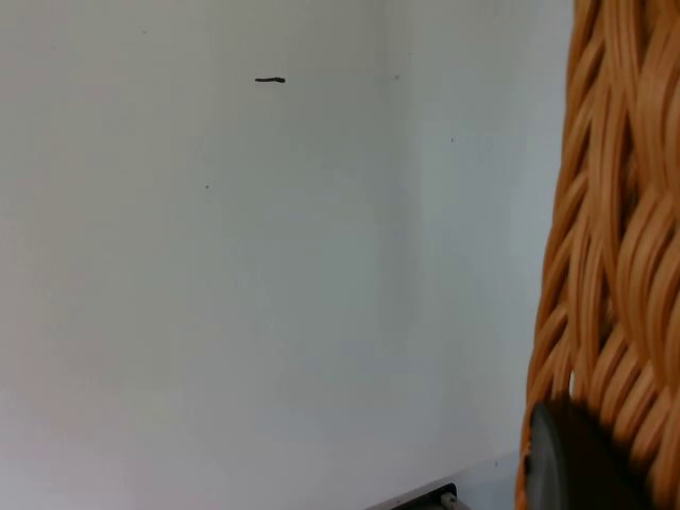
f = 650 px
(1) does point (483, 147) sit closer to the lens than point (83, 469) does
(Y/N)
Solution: N
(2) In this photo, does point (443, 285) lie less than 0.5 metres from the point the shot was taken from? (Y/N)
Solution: Y
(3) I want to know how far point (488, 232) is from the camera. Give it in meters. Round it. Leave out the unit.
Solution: 0.38
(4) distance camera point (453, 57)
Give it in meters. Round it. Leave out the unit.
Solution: 0.35
